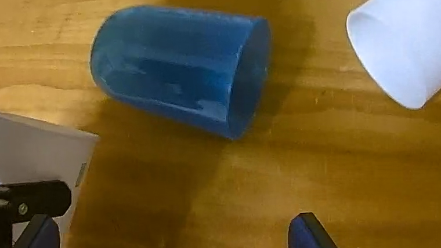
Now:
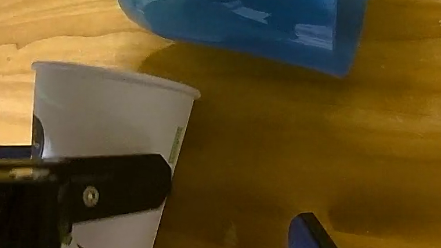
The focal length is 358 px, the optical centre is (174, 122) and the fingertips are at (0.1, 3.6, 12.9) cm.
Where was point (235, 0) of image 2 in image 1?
[170, 84]
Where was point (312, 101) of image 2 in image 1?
[217, 152]
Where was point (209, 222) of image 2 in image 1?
[146, 233]
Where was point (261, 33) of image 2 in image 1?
[184, 107]
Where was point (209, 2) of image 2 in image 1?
[153, 83]
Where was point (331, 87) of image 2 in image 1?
[231, 143]
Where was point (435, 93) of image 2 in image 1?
[305, 151]
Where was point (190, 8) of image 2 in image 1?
[140, 85]
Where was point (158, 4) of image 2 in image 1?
[118, 80]
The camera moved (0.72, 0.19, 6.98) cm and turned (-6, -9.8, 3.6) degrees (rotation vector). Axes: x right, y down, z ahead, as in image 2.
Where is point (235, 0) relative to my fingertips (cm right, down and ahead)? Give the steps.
In image 1: (170, 84)
Lens distortion: too large to triangulate
Estimated depth ≈ 11.4 cm
Right of the camera ≈ 2.0 cm
Down from the camera ≈ -4.1 cm
From the fingertips = (right, down, depth) − fingertips = (2.0, -4.1, 11.4) − (0.1, 3.6, 12.9) = (1.9, -7.7, -1.5) cm
Would closing now pinch that exact spot? no
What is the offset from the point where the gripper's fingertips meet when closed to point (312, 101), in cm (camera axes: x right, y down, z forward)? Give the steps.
In image 1: (217, 152)
Lens distortion: too large to triangulate
Estimated depth ≈ 14.0 cm
Right of the camera ≈ 5.7 cm
Down from the camera ≈ -0.9 cm
From the fingertips = (right, down, depth) − fingertips = (5.7, -0.9, 14.0) − (0.1, 3.6, 12.9) = (5.6, -4.5, 1.1) cm
Would closing now pinch that exact spot? no
